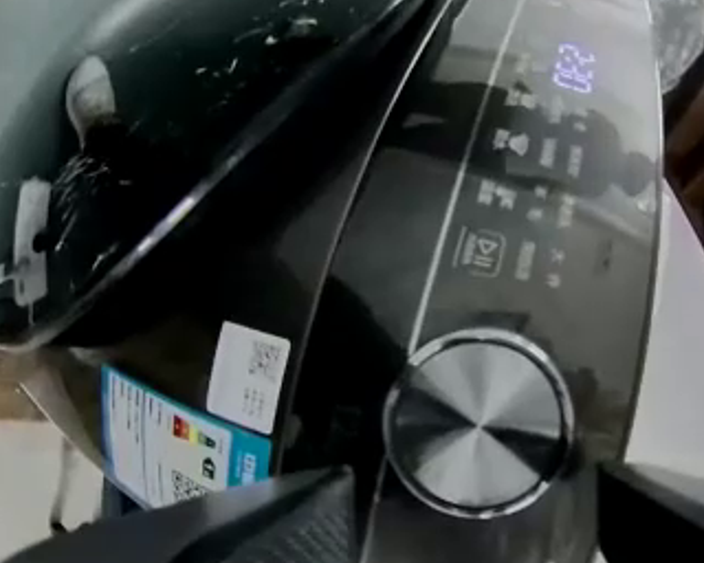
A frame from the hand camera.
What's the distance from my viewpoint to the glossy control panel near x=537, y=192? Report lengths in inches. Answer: The camera is 4.8 in from the glossy control panel near x=537, y=192.
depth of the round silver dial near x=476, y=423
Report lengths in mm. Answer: I'd estimate 95 mm.
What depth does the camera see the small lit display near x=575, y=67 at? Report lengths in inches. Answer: That's 5.4 in.
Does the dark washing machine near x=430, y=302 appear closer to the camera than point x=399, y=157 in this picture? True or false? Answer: True
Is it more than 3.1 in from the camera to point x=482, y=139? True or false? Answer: True
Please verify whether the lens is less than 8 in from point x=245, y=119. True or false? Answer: True
